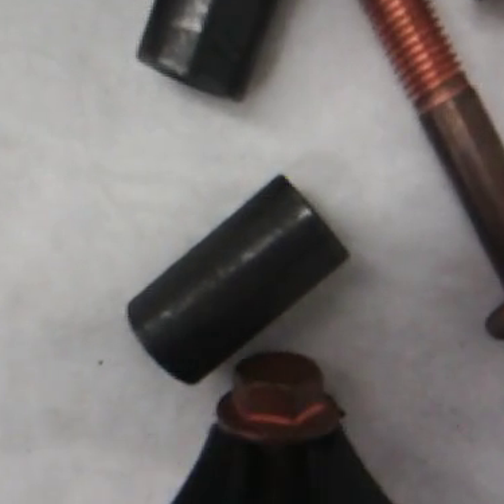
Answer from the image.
### How wide must the gripper open to fit around the copper-coloured bolt at (277, 405)? Report lengths in cm. Tell me briefly.
Around 1.7 centimeters across.

